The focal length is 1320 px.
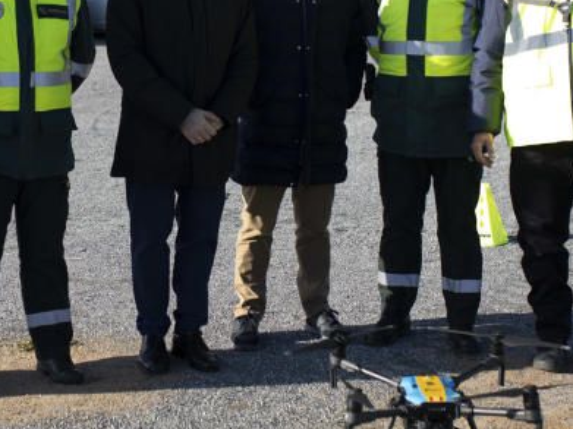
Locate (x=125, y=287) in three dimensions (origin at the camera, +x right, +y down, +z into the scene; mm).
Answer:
(-847, 387, 6924)

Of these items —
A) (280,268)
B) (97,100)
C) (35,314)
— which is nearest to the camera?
(35,314)

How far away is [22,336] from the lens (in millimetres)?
6037

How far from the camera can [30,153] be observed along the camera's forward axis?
17.5 ft

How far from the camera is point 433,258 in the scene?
304 inches

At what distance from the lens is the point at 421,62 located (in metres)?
6.02

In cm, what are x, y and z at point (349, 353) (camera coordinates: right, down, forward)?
(27, 61, 591)

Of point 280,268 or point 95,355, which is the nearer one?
point 95,355

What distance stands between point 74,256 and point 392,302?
2163 millimetres

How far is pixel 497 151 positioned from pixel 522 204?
5270 millimetres

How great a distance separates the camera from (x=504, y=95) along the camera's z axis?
591cm

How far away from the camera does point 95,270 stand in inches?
285

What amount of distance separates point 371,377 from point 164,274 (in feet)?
4.46

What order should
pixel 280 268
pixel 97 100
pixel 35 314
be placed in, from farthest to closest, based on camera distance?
pixel 97 100
pixel 280 268
pixel 35 314

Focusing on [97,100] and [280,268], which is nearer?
[280,268]

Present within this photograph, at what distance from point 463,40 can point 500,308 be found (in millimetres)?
1463

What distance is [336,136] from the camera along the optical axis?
6.10 meters

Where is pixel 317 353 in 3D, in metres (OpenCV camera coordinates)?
(0.13, 0.61, 5.87)

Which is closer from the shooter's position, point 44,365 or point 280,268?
point 44,365

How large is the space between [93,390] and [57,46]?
142 cm

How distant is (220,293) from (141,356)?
4.00 ft

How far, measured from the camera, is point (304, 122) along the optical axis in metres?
6.00

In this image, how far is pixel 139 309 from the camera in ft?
18.7
